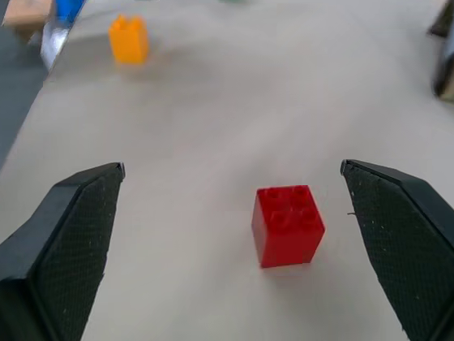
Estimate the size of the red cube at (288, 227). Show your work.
Actual size ≈ 4.6 cm
Opposite edges: (283, 187), (293, 264)
Size in pixels = √((293 - 283)² + (264 - 187)²) = 78 px
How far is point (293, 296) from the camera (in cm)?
17.5
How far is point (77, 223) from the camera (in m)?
0.069
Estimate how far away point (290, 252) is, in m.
0.178
